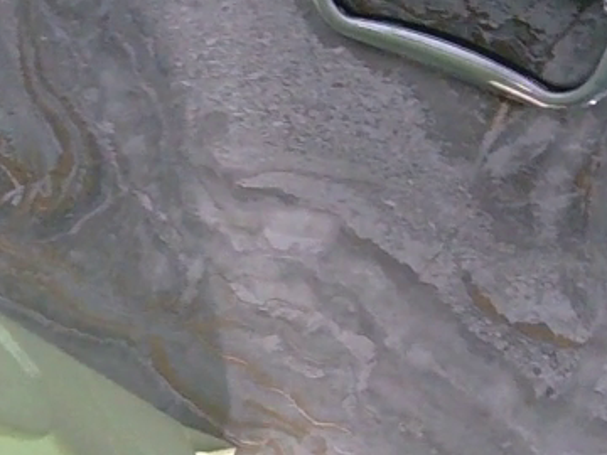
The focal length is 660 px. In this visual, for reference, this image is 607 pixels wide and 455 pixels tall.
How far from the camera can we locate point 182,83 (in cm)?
24.2

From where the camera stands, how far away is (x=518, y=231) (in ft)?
0.669

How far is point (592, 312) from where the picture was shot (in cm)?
19.3

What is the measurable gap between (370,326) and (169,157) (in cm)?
9.3

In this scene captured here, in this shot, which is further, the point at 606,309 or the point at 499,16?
the point at 499,16

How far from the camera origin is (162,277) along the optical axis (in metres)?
0.223

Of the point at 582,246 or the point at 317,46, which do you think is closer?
the point at 582,246

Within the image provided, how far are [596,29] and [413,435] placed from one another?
14.0 centimetres

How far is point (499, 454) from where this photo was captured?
0.187 m

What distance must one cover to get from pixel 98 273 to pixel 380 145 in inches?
4.17

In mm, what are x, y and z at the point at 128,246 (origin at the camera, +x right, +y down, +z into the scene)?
(-61, 7, 229)

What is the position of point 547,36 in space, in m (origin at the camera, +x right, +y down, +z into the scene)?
(0.078, -0.061, 0.220)

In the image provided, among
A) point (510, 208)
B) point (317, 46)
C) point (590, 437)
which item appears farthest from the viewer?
point (317, 46)

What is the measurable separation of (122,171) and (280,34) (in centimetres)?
7.4

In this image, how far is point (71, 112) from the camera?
0.248 meters

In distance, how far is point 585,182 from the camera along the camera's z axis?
0.204 meters

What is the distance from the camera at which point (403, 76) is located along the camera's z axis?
0.740ft
